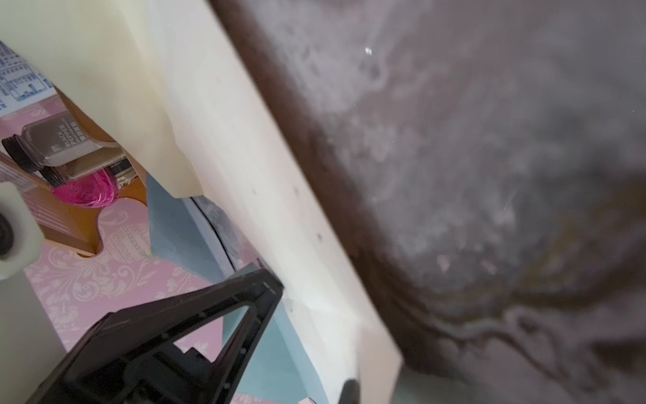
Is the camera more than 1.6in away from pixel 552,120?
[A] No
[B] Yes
[A] No
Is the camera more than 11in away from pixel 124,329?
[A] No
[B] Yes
[A] No
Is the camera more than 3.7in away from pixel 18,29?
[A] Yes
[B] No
[A] Yes
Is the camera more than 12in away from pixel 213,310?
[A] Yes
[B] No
[B] No
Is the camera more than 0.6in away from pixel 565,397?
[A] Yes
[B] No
[A] Yes
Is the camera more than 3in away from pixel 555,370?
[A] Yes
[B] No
[B] No
